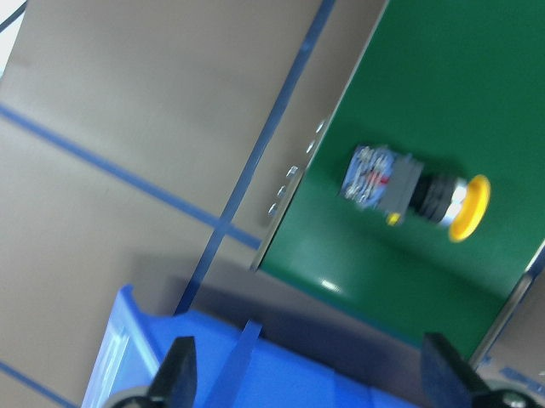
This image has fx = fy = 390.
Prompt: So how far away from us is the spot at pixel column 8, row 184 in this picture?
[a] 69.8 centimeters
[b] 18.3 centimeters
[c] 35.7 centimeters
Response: c

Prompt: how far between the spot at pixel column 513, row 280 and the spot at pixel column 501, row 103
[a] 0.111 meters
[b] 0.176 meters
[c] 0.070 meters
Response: a

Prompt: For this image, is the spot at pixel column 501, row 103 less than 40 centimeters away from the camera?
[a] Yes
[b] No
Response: a

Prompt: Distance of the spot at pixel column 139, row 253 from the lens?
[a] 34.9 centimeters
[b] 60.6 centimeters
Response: a

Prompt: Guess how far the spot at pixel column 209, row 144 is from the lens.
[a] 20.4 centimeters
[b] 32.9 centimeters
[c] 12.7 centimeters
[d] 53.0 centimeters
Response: b

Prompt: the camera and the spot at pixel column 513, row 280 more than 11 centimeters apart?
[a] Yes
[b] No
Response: a

